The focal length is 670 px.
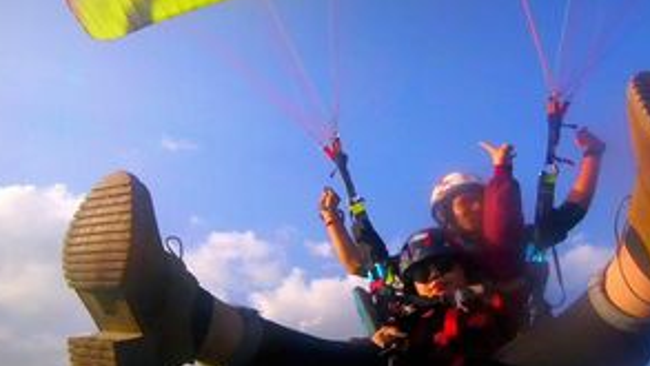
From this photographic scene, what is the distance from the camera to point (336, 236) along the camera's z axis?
15.7 ft

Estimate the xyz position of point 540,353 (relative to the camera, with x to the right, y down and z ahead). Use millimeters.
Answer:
(897, 713, 2778)

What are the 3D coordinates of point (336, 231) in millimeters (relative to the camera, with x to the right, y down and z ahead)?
(83, 342, 4793)

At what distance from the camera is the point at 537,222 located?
380cm

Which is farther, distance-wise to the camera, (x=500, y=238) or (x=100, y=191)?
(x=500, y=238)

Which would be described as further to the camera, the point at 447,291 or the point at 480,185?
the point at 480,185

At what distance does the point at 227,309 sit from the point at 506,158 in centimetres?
185

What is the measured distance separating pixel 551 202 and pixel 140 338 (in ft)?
7.78

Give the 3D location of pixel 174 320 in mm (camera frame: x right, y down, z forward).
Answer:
(-591, 541, 2802)

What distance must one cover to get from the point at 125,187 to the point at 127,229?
0.73ft

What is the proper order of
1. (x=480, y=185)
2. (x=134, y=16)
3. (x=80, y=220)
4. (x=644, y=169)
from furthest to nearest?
(x=134, y=16), (x=480, y=185), (x=80, y=220), (x=644, y=169)

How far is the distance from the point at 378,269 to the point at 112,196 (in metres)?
1.75

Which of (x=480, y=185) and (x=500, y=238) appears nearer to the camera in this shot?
(x=500, y=238)

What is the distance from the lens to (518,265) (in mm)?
3482

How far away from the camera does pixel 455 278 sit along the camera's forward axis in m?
3.36

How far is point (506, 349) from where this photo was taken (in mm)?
2933

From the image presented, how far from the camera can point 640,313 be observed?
249 centimetres

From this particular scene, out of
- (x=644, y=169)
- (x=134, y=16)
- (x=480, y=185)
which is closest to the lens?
(x=644, y=169)

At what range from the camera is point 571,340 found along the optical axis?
107 inches

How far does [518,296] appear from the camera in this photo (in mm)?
3415

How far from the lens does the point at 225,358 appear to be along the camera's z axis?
2921 millimetres

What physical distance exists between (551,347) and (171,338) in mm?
1541

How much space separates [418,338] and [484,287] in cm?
63
